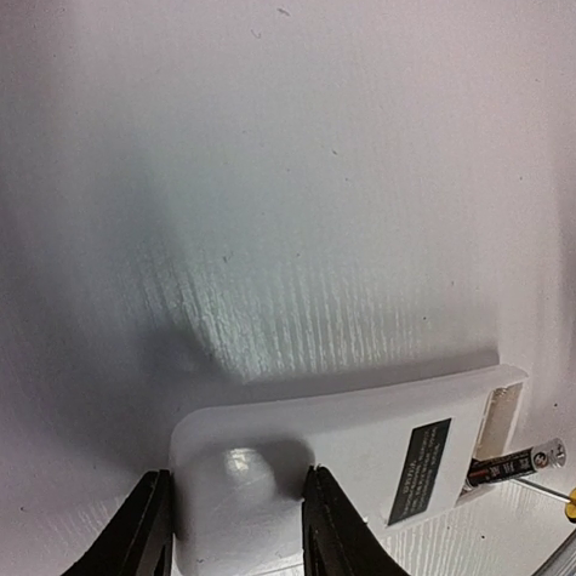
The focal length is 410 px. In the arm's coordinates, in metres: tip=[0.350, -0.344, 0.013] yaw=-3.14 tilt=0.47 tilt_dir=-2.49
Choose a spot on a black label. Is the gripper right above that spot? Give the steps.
Black label: at (429, 439)
Going straight down, the gripper lands at: (234, 491)
Offset right in the picture ≈ 0.059 m
Offset up in the picture ≈ 0.003 m
Picture right, in the arm's axes = (cos(yaw), sin(yaw)) = (cos(-3.14), sin(-3.14)) = (-1.000, -0.002)
Picture up, in the arm's axes = (-sin(yaw), cos(yaw)) = (0.002, -1.000)
Move = offset right · picture right + offset up · picture up = 0.059 · (-1.000, -0.002) + 0.003 · (0.002, -1.000) = (-0.059, -0.003) m
Goal = tip + move = (0.350, -0.344) + (-0.059, -0.003) = (0.291, -0.347) m
Distance to move = √((-0.059)² + (-0.003)²) = 0.059 m
Lined up (within 0.02 m)? 0.059 ≥ 0.02, so no
